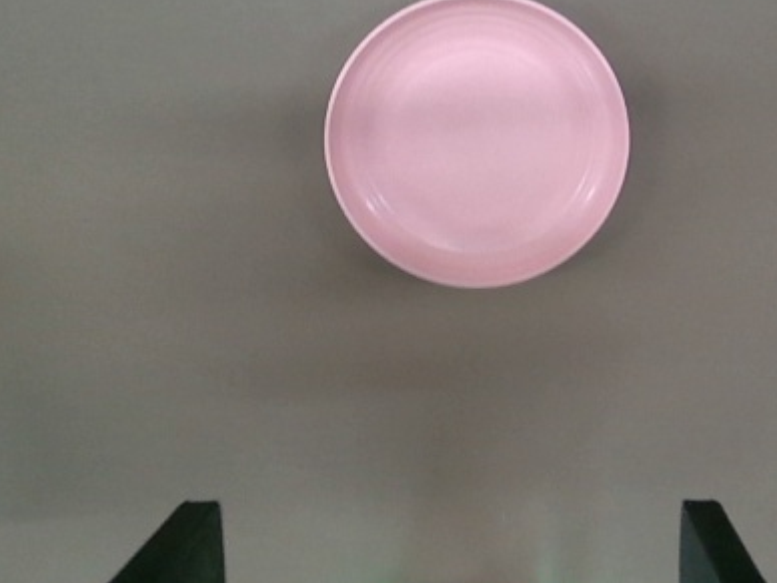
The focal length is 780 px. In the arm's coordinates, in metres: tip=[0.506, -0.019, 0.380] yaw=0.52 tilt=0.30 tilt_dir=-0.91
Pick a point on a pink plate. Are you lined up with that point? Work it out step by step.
Pink plate: at (477, 135)
Going straight down, the gripper lands at: (460, 101)
Offset right in the image ≈ 0.011 m
Offset up in the image ≈ -0.023 m
Image right, in the arm's axes = (cos(yaw), sin(yaw)) = (cos(0.52), sin(0.52)) = (0.868, 0.497)
Image up, in the arm's axes = (-sin(yaw), cos(yaw)) = (-0.497, 0.868)
Move = offset right · image right + offset up · image up = 0.011 · (0.868, 0.497) + (-0.023) · (-0.497, 0.868) = (0.021, -0.014) m
Goal = tip + move = (0.506, -0.019) + (0.021, -0.014) = (0.527, -0.033) m
Distance to move = √(0.021² + (-0.014)²) = 0.025 m
Lined up (within 0.02 m)? 0.025 ≥ 0.02, so no
